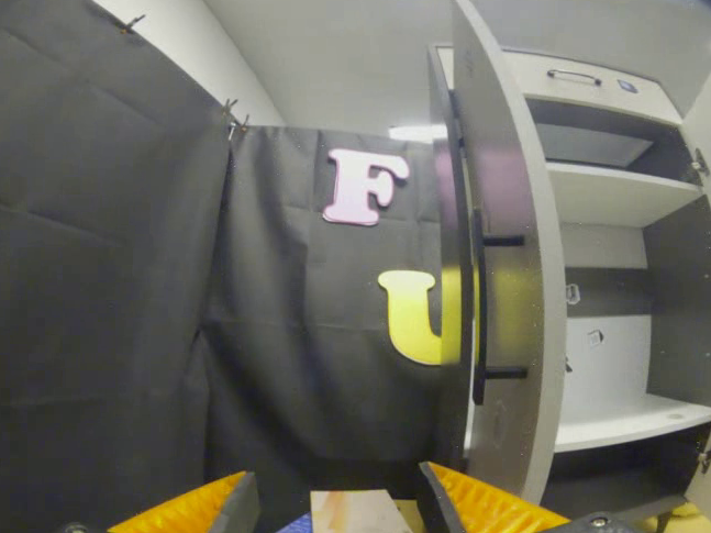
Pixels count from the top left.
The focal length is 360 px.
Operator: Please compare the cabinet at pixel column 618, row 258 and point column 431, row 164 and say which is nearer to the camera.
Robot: the cabinet at pixel column 618, row 258
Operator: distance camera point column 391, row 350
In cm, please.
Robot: 93.5 centimetres
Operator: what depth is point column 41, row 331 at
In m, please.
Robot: 0.448 metres
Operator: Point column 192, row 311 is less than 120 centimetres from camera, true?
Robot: yep
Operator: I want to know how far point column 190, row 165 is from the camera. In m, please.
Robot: 0.966 metres
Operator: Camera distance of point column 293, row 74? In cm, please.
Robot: 247.8 centimetres
